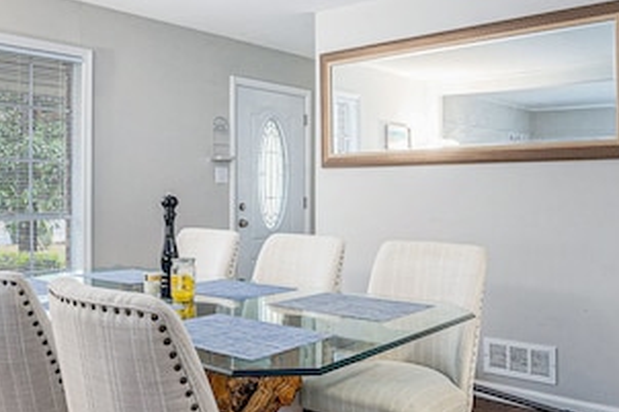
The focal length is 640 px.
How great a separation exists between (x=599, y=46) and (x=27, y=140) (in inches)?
130

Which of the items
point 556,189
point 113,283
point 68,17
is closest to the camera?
point 113,283

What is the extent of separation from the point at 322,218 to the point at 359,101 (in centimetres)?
83

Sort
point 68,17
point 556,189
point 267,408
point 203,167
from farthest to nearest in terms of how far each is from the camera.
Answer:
point 203,167
point 68,17
point 556,189
point 267,408

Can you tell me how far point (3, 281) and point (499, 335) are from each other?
2731 millimetres

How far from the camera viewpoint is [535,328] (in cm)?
349

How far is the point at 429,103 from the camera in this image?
3.82m

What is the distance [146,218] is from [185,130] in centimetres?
75

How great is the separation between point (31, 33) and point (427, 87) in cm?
245

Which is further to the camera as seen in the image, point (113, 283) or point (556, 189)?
point (556, 189)

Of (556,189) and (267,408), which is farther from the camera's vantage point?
(556,189)

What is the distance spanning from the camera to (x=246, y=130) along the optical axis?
209 inches

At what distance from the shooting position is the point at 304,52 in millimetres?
5719

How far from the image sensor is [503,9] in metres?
3.54

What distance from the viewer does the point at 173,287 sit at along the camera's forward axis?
2.39 metres

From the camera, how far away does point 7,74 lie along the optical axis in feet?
12.4

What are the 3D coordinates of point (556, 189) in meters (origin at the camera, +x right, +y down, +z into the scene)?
(1.28, -0.09, 3.40)

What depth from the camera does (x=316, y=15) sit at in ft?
14.5

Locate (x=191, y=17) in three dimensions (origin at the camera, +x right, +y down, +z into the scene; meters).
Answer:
(-0.86, -1.37, 4.52)

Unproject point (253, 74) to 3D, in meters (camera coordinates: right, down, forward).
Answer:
(-0.49, -1.12, 5.37)

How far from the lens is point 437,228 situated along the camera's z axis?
3.82 meters

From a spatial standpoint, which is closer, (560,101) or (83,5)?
(560,101)

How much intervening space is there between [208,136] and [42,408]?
3367 millimetres
